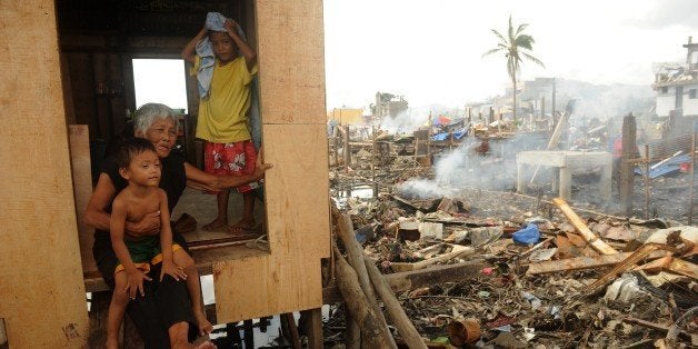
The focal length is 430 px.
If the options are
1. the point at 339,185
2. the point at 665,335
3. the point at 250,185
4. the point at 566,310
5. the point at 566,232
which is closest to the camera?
the point at 250,185

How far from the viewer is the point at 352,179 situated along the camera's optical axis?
758 inches

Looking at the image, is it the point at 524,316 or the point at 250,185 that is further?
the point at 524,316

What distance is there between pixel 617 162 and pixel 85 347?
16433 millimetres

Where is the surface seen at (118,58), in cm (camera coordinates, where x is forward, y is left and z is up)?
(735, 398, 200)

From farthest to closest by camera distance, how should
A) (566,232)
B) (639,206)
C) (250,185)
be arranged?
(639,206), (566,232), (250,185)

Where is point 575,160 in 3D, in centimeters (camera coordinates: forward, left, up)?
(1354, -719, 44)

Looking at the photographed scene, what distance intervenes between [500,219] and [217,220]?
9.57m

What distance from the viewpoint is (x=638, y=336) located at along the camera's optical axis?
5289 mm

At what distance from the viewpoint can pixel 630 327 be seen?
214 inches

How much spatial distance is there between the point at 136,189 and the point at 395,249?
22.7 ft

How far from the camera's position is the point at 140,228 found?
107 inches

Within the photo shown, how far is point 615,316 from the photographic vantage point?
18.9ft

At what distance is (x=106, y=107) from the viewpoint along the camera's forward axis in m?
7.53

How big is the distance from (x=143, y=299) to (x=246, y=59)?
2015mm

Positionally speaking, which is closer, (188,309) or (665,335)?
(188,309)

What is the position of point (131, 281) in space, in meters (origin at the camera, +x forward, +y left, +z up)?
(2.59, 1.32, -0.65)

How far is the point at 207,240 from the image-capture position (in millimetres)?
3578

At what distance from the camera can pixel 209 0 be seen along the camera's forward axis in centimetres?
622

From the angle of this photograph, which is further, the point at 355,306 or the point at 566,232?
the point at 566,232

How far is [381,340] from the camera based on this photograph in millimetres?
3062

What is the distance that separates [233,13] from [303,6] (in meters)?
3.39

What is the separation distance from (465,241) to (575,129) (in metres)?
23.0
